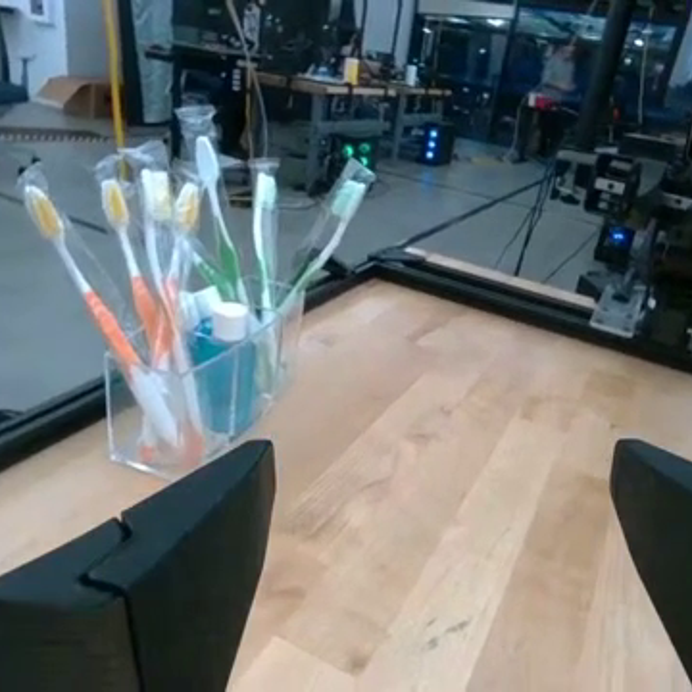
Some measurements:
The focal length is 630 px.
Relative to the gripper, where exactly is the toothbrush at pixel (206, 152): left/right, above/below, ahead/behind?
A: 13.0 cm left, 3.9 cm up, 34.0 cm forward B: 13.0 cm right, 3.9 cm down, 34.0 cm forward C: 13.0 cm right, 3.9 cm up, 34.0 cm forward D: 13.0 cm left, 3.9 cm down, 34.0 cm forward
A
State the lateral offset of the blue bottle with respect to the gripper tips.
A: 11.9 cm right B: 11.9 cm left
B
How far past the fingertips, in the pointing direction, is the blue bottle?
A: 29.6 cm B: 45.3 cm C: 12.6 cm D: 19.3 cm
A
